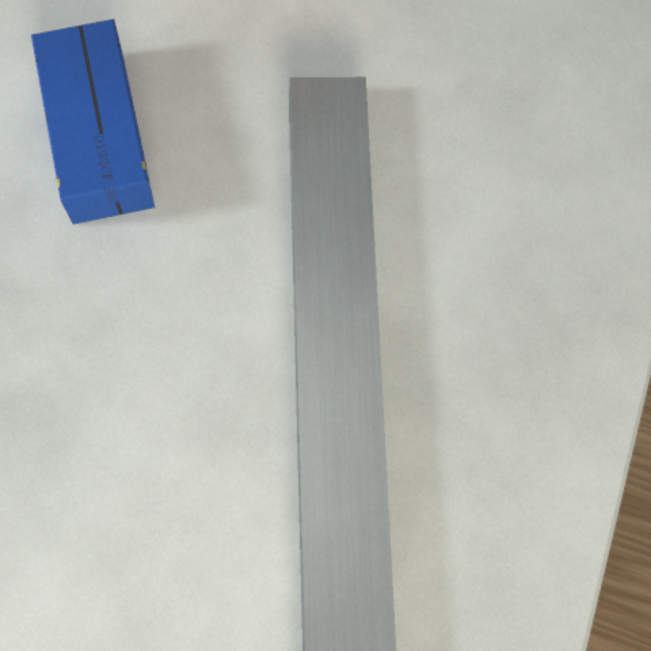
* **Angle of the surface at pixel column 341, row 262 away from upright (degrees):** 90
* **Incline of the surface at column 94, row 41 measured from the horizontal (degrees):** 0
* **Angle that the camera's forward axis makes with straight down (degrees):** 16
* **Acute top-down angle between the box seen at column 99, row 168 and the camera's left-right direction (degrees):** 76
